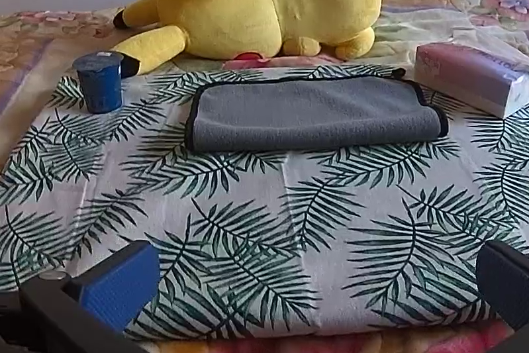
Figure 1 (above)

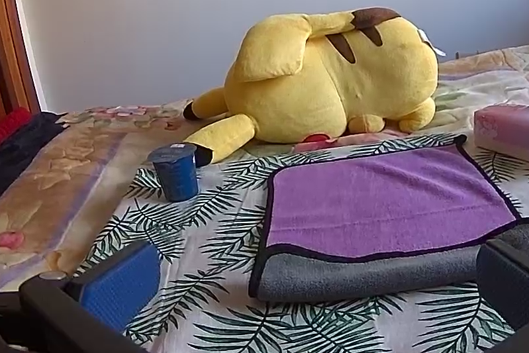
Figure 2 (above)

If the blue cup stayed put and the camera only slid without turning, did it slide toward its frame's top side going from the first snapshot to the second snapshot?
yes
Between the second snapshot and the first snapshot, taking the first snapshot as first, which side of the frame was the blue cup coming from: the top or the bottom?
the top
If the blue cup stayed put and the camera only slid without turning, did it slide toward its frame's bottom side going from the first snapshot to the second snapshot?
no
